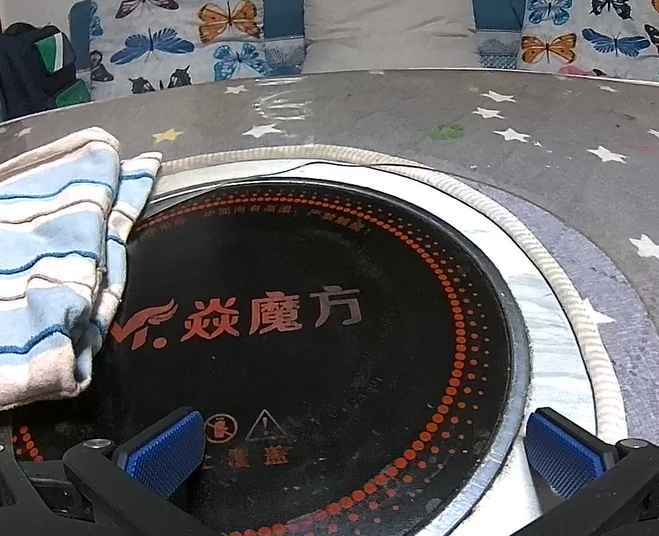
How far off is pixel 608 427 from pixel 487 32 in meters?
1.809

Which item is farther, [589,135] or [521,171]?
[589,135]

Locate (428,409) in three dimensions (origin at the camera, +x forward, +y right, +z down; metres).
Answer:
(0.156, 0.032, 0.046)

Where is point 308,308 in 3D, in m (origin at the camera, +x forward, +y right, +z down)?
(0.197, -0.008, 0.016)

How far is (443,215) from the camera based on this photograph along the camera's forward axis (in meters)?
0.248

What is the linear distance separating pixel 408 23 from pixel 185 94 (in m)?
1.297

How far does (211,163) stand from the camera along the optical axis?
0.306 metres

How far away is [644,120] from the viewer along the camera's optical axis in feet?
1.220

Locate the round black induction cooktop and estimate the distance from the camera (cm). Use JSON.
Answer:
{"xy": [313, 316], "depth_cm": 19.4}

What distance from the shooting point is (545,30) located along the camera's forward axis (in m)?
1.543

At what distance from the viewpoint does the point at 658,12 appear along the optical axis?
1408 mm

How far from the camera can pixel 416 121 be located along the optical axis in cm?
34.4

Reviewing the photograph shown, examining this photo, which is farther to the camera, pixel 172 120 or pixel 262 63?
pixel 262 63

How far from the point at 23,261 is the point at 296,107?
24.0 cm

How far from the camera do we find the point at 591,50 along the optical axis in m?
1.492

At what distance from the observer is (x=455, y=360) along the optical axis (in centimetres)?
17.2

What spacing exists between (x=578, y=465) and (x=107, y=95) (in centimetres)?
159.7

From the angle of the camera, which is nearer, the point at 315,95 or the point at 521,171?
the point at 521,171
